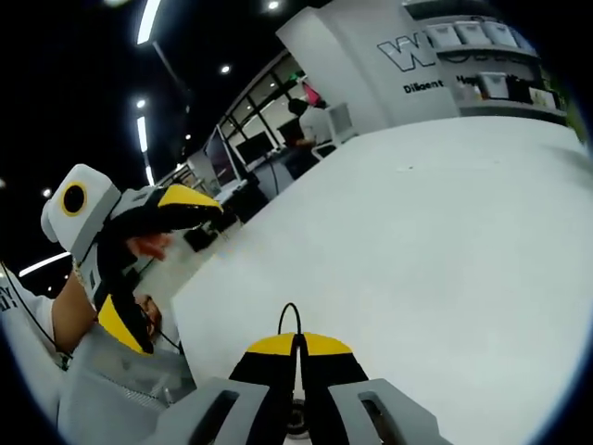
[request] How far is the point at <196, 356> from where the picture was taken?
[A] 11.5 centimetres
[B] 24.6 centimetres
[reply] [B] 24.6 centimetres
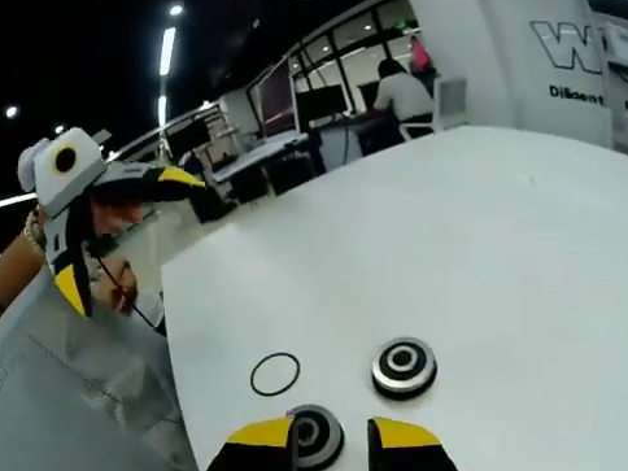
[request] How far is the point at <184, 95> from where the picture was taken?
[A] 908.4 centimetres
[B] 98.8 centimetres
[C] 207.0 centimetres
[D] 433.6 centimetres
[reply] [D] 433.6 centimetres
